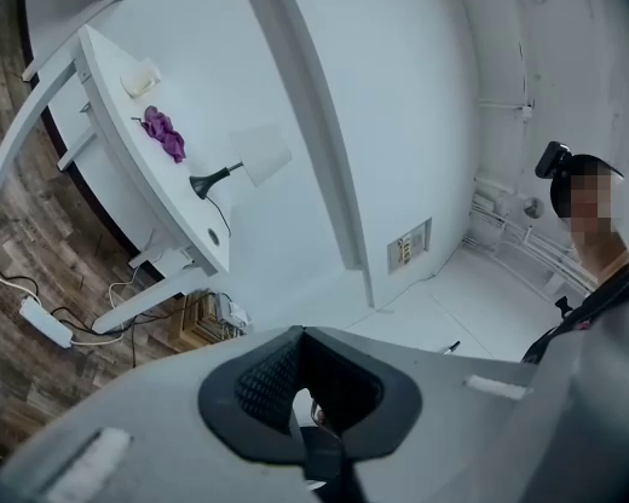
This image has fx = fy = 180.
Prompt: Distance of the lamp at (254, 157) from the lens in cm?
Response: 51.1

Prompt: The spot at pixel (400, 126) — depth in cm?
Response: 93.6

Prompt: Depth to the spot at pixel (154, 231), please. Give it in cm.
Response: 80.9

